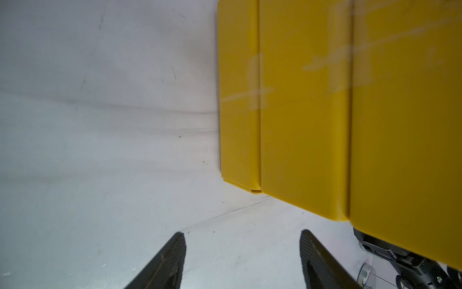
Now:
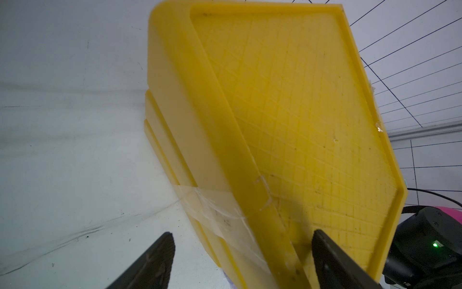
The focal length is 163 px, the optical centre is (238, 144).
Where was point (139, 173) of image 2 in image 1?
[143, 237]
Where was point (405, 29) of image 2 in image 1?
out of view
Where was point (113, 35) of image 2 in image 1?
[145, 20]
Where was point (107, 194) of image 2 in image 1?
[90, 271]
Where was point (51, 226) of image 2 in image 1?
out of view
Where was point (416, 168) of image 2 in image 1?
hidden
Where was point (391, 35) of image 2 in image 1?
out of view
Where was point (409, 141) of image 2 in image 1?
hidden
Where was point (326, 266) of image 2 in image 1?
on the gripper
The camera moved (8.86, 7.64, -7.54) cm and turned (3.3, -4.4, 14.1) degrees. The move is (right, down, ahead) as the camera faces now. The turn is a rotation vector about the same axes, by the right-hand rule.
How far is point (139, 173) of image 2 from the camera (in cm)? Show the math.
In image 1: (143, 237)
Lens distortion: small, but non-square pixels can throw off triangulation
Estimated depth ≈ 24.0 cm
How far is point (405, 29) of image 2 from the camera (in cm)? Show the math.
In image 1: out of view, so can't triangulate
Estimated depth ≈ 33.3 cm
